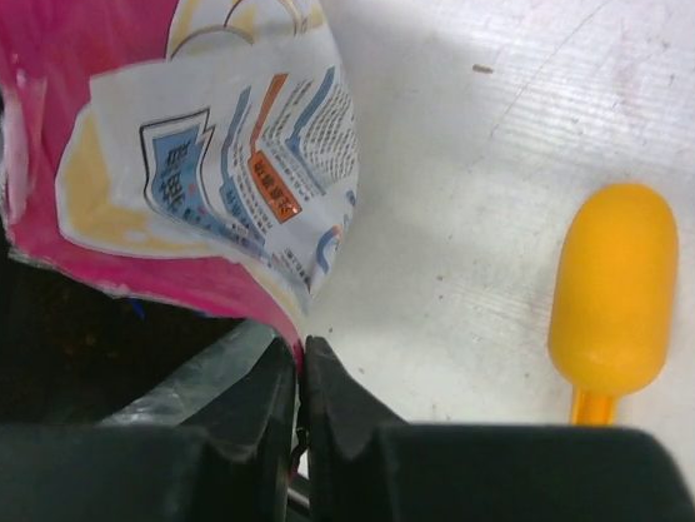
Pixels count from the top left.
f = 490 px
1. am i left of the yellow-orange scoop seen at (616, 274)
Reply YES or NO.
YES.
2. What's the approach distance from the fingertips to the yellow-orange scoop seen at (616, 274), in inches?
3.4
